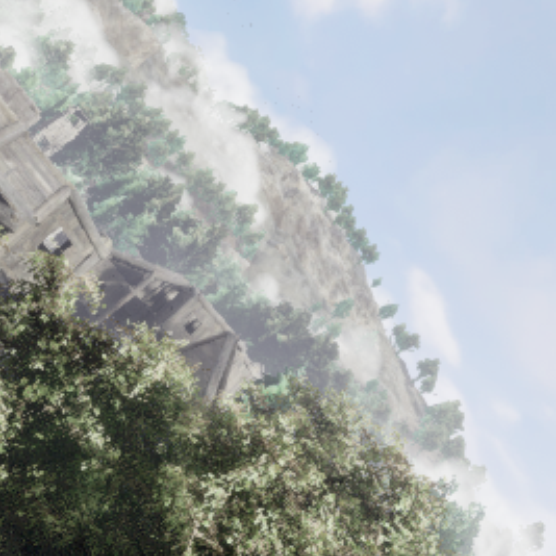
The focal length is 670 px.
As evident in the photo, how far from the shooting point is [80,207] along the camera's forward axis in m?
20.8

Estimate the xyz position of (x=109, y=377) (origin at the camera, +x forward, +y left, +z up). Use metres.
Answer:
(10.00, 2.51, -1.34)

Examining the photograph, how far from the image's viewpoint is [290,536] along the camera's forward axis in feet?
31.0

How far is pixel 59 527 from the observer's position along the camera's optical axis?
9.09m

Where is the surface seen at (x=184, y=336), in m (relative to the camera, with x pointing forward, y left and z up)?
(40.28, 5.71, -2.98)

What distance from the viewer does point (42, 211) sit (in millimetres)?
18658

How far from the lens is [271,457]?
32.0ft

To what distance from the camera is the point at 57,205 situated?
19462mm

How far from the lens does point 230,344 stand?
96.6ft

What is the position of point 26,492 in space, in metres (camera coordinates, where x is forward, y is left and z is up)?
(9.34, 3.40, -2.72)

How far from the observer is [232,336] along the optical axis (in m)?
29.9

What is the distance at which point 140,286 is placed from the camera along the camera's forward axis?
41.2 metres
